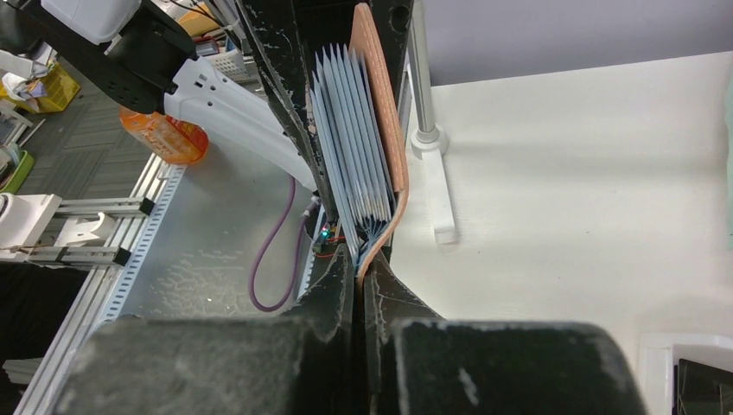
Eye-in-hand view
Prompt: In this image, is the brown cover seen at x=365, y=38 less than 0.06 m from the tips of the fingers?
Response: No

